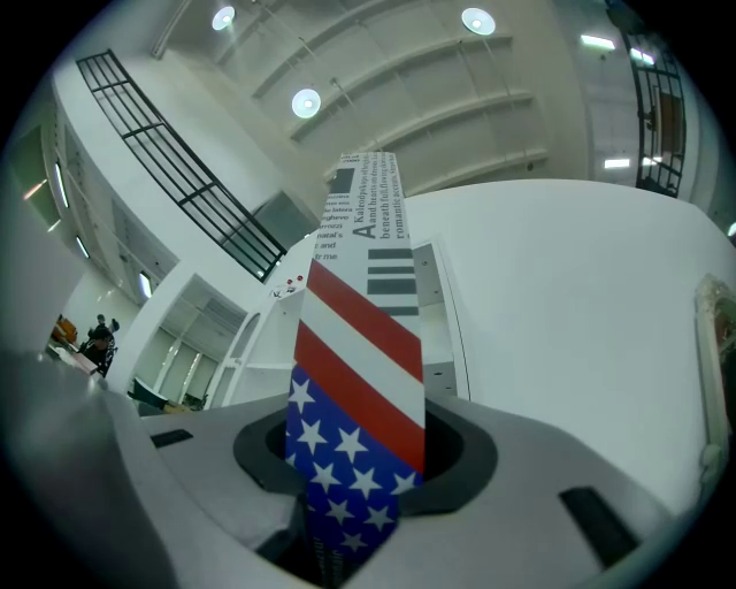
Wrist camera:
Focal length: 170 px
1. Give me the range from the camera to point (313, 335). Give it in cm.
6.6
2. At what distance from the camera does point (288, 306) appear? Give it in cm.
76.3
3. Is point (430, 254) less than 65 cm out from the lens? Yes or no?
yes
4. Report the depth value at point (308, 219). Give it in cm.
396.6
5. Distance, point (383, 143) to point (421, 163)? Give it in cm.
111.3
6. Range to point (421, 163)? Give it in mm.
3579
